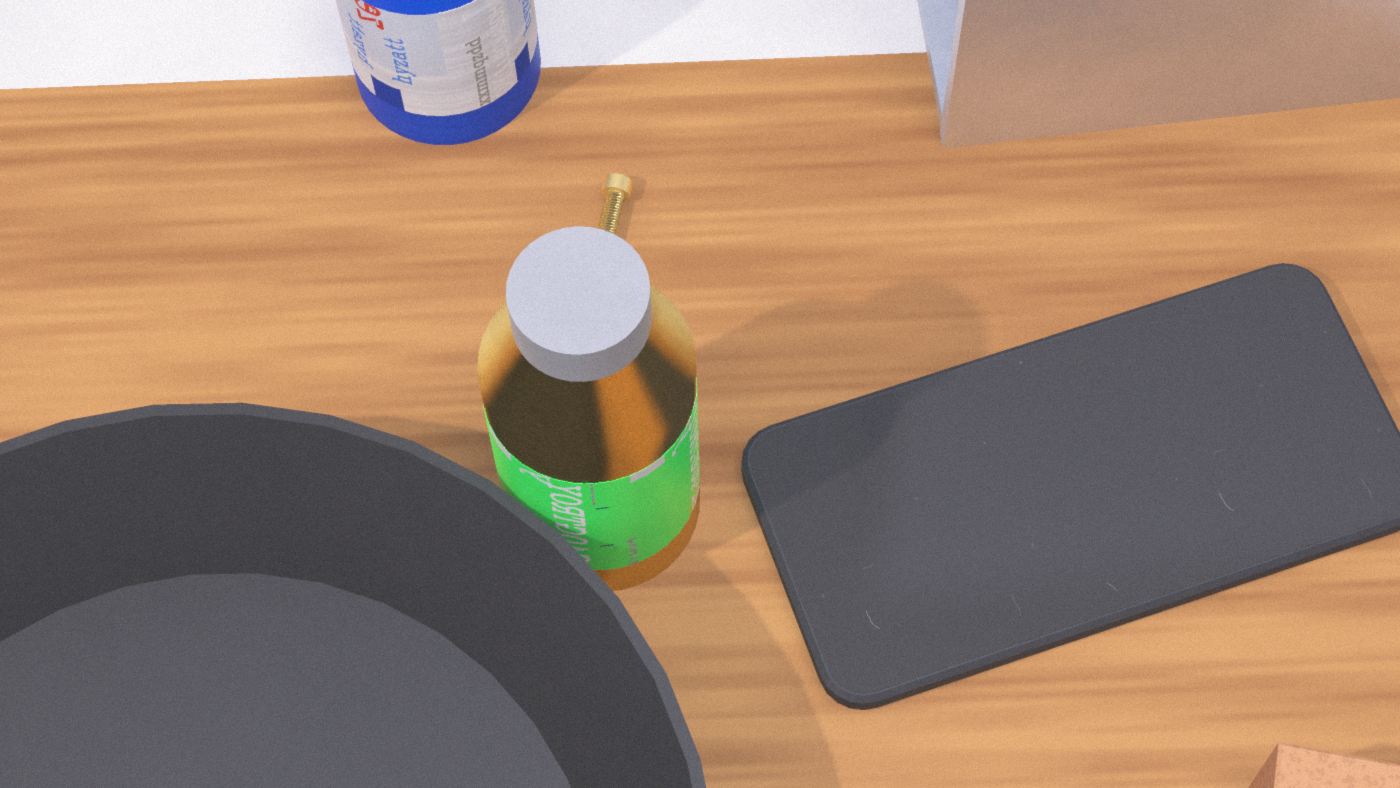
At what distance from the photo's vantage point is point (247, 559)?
0.61 meters

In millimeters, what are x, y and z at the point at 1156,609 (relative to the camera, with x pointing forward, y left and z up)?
(601, -110, -52)

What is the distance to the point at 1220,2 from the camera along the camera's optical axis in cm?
61.4

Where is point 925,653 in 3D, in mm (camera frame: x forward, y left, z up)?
(593, -54, -62)

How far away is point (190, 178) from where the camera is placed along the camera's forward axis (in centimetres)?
66.0

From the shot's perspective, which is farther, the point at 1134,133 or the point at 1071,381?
the point at 1134,133

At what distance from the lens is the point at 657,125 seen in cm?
66.6

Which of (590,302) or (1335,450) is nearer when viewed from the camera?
(590,302)

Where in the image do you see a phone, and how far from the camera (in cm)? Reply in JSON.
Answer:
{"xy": [1074, 484], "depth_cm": 61.1}

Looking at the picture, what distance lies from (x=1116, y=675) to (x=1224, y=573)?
3.6cm

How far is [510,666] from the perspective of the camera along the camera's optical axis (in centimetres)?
59.1

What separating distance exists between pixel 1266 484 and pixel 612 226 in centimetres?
17.8

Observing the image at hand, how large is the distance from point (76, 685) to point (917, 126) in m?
0.26

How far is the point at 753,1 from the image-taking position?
2.241ft

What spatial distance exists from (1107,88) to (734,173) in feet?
0.33

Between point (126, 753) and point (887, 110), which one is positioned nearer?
point (126, 753)

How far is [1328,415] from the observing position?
24.35 inches

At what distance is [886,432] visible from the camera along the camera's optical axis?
0.62 metres
